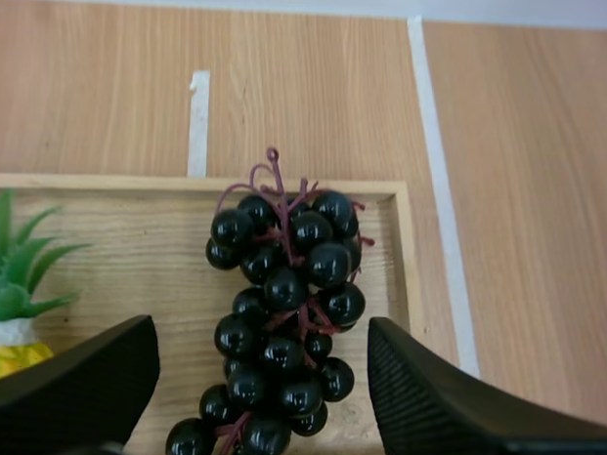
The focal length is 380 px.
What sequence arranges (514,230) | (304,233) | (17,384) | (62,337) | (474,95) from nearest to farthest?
(17,384) < (304,233) < (62,337) < (514,230) < (474,95)

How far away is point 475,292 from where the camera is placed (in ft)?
0.788

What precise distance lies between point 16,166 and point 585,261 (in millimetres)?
377

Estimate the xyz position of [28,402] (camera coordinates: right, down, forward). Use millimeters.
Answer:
(-47, 30, 65)

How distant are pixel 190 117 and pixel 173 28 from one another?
7.5 cm

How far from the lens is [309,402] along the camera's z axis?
0.167m

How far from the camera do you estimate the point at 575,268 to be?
25.1 cm

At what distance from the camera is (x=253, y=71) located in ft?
0.890

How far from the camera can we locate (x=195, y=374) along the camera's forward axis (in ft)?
0.669

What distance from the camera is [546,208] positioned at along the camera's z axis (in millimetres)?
262

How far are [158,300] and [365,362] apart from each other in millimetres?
122

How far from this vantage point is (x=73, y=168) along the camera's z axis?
239 mm

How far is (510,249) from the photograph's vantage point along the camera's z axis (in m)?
0.251

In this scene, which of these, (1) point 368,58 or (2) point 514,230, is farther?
(1) point 368,58

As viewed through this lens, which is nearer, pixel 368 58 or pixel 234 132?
pixel 234 132

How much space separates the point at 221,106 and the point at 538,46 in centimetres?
25.8

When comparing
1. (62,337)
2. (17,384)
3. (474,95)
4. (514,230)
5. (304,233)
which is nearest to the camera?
(17,384)

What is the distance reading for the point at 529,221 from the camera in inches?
10.15

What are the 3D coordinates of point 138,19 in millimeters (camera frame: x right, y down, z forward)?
(-120, -152, 275)

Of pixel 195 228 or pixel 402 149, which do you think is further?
pixel 402 149

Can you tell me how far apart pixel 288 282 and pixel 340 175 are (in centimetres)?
10.7

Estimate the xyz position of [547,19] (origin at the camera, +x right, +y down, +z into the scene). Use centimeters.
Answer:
(19.9, -17.0, 30.4)

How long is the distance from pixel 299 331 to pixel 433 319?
0.320ft
